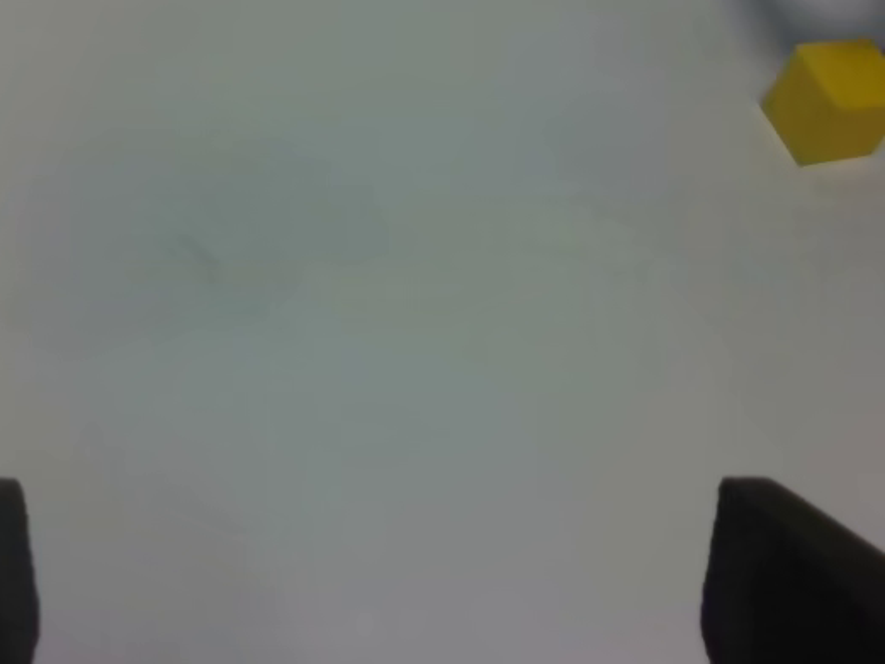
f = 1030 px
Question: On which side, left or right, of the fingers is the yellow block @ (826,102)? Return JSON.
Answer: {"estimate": "right"}

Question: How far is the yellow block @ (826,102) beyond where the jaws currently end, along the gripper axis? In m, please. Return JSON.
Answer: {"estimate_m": 0.328}

